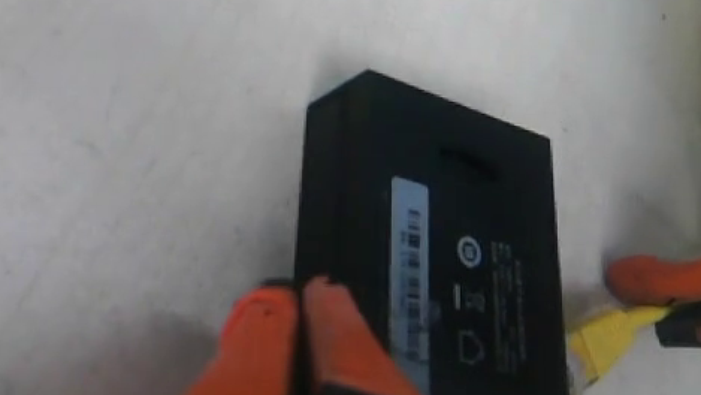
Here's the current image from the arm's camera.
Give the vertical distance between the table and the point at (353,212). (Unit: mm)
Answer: 20 mm.
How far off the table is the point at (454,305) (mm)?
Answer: 23 mm.
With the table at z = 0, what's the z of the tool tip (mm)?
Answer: 16 mm.
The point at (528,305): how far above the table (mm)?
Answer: 23 mm.
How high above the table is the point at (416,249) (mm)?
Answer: 23 mm.
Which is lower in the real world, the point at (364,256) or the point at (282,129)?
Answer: The point at (282,129).
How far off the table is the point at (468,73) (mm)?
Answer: 0 mm.
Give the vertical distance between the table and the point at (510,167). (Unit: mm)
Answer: 24 mm.
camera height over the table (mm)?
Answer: 118 mm.
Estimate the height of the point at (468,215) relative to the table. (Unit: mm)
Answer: 23 mm.
